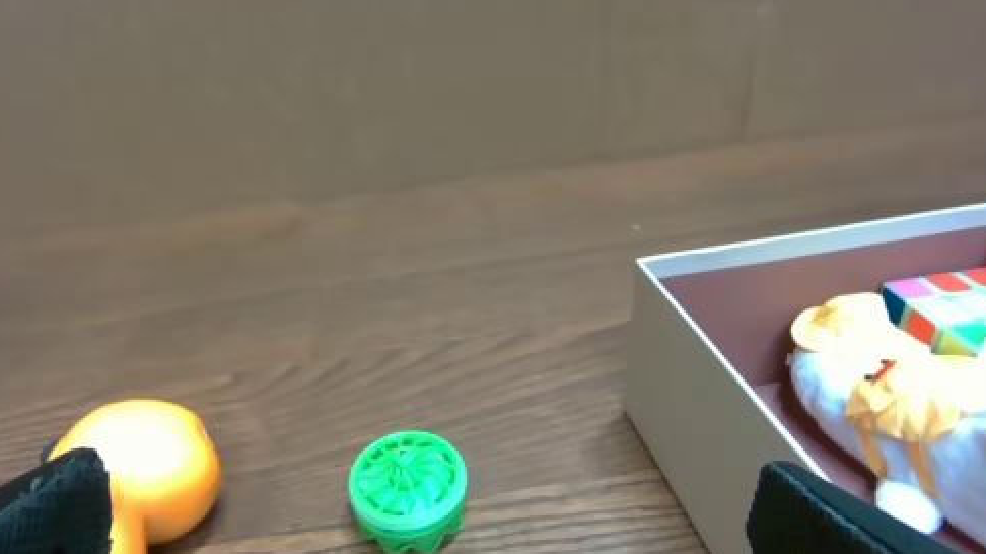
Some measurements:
- So in this frame, is the gripper off to the right or the left of the round green plastic spoked toy?
1. right
2. left
- 1. right
- Should the gripper move to the right or to the left in order to pull away from the colour cube at (948,307)?
1. right
2. left
- 2. left
- To put the round green plastic spoked toy at the colour cube at (948,307), which way in the frame must it move? Pick up or down.
1. up
2. down
- 1. up
